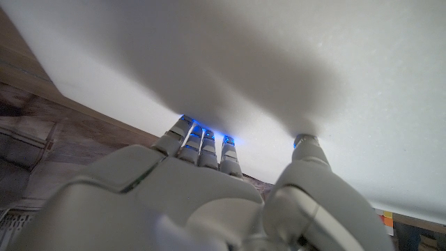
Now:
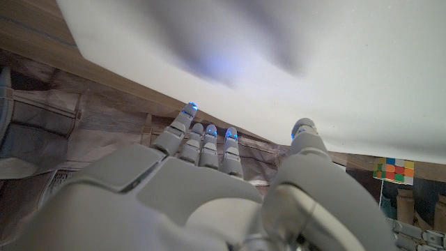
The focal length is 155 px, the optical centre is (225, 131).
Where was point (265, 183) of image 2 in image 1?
hidden
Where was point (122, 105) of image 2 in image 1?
[101, 136]
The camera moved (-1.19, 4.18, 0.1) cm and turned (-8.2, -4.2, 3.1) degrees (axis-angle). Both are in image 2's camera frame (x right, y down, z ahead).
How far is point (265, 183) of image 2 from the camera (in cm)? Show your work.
Match in image 1: hidden, so can't triangulate
Depth ≈ 69.6 cm
